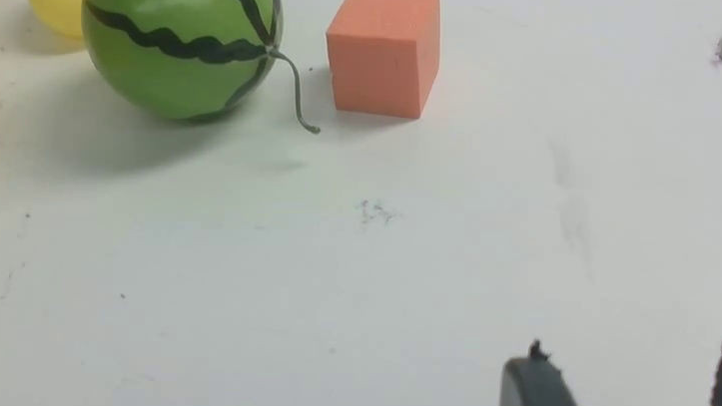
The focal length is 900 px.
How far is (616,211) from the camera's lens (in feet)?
1.002

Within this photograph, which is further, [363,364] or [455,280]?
[455,280]

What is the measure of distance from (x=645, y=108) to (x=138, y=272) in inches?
7.55

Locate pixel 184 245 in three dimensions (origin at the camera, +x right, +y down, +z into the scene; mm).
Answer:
(-61, 15, 311)

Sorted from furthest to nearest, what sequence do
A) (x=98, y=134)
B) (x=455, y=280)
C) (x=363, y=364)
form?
(x=98, y=134)
(x=455, y=280)
(x=363, y=364)

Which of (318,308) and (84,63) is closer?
(318,308)

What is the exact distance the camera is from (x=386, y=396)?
26.0cm

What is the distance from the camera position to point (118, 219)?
12.72 inches

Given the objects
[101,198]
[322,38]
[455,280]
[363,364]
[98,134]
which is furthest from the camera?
[322,38]

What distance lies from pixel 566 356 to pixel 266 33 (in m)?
0.157

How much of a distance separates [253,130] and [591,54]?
0.449ft

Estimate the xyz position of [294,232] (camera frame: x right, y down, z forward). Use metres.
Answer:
(-0.023, 0.010, 0.311)

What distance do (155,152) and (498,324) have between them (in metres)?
0.154

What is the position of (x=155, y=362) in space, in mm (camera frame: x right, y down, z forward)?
(-63, 49, 275)

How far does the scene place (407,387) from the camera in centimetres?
26.2

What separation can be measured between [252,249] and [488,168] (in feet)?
0.292

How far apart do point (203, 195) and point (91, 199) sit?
4.3 centimetres

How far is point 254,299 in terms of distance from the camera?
29.0cm

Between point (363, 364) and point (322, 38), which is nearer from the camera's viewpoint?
point (363, 364)

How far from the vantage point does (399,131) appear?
0.345 meters

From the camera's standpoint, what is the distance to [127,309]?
29.2cm

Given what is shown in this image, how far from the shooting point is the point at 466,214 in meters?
0.311

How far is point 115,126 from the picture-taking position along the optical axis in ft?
1.199
